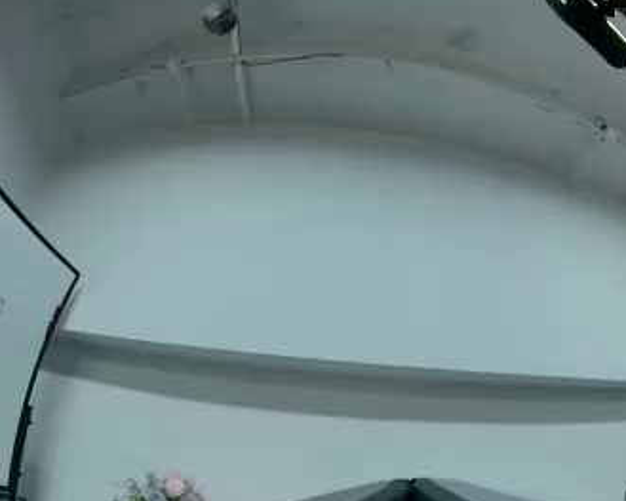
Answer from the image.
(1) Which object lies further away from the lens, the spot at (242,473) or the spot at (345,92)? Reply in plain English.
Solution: Of the two, the spot at (242,473) and the spot at (345,92), the farther is the spot at (345,92).
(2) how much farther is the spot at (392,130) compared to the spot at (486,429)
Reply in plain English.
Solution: Relative to the spot at (486,429), the spot at (392,130) is further back by 42.9 inches.
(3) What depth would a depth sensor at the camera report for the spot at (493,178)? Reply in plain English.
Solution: The image puts the spot at (493,178) at a depth of 59.9 inches.
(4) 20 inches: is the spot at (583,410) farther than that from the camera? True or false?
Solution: true
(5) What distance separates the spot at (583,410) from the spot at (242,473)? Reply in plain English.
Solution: Straight-line distance, the spot at (583,410) to the spot at (242,473): 53.6 inches.
